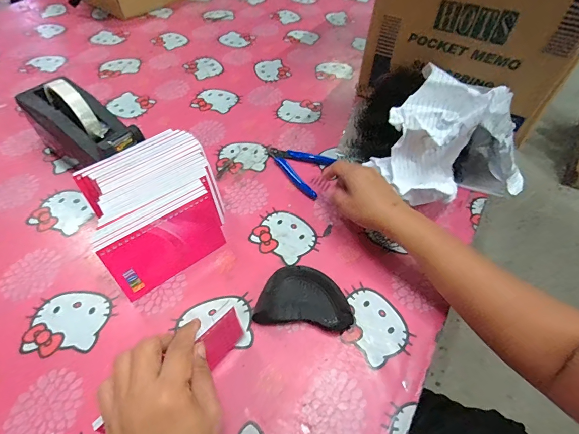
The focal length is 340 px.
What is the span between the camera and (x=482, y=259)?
34.6 cm

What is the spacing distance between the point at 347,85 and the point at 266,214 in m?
0.36

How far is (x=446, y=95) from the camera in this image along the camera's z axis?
41.1cm

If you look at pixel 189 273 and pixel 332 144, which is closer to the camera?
pixel 189 273

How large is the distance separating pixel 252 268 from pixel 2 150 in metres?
0.46

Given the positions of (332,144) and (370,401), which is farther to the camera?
(332,144)

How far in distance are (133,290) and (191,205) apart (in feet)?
0.38

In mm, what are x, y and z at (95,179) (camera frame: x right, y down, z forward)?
(-228, -44, 399)

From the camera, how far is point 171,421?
0.22 meters

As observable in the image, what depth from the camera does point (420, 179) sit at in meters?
0.45

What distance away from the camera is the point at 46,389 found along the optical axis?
0.33 m

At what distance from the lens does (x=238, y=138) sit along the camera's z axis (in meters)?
0.57

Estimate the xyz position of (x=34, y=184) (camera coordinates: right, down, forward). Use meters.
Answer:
(-0.372, -0.048, 0.496)

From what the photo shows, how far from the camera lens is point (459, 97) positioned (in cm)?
40.6

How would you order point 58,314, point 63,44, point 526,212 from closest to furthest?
point 58,314
point 63,44
point 526,212

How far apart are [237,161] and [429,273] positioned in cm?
32.5

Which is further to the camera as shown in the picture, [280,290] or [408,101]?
[408,101]

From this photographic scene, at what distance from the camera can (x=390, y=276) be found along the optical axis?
42.3 cm

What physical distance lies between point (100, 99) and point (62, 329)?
443 mm

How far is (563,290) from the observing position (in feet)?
5.00

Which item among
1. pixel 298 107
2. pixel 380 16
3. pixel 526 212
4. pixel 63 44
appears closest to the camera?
pixel 380 16

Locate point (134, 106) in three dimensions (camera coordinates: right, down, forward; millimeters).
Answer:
(-282, -200, 618)

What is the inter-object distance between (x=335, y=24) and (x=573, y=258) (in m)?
1.42
